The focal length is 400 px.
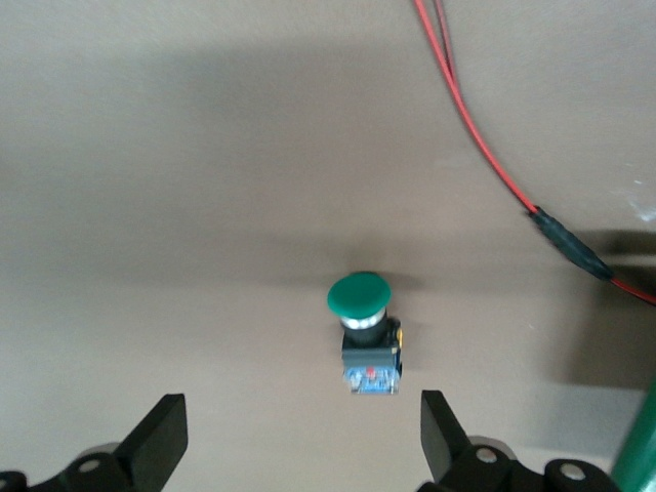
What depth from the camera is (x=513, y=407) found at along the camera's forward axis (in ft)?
0.94

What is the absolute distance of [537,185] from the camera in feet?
0.68

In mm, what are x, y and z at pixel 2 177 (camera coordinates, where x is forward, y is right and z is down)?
(264, -220, -49)

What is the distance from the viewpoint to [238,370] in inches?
12.51

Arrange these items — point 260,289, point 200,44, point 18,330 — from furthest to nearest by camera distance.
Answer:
point 18,330 > point 260,289 > point 200,44

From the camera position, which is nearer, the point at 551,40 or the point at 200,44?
the point at 551,40

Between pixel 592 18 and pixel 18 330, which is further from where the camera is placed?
pixel 18 330

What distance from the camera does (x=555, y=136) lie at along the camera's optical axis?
19.3 cm

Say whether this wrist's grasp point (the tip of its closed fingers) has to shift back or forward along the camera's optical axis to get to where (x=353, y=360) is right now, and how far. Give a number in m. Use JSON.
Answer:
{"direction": "forward", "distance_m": 0.087}

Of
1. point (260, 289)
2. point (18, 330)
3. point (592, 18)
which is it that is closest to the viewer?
point (592, 18)

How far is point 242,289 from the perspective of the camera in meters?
0.28

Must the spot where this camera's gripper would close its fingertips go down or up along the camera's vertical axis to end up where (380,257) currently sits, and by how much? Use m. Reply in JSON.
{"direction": "up", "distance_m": 0.058}

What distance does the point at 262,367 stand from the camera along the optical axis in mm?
311

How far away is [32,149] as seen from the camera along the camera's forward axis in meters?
0.25

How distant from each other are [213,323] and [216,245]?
6.9 cm

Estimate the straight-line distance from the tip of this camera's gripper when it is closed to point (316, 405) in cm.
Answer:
17.1

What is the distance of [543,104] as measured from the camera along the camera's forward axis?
0.19m

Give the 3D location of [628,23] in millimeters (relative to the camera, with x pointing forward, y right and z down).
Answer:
(167, 126, -96)

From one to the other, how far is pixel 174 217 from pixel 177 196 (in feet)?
0.05

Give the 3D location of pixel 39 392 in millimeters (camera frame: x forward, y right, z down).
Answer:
(384, -284, 138)

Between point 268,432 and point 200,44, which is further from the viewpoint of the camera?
point 268,432

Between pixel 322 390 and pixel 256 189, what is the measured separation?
16.9cm

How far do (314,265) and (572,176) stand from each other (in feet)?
0.50

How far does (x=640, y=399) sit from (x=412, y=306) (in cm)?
16.4

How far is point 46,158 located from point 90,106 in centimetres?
5.4

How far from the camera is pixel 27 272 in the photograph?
1.000ft

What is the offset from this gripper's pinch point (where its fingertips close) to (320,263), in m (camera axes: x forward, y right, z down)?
(0.091, 0.003, -0.054)
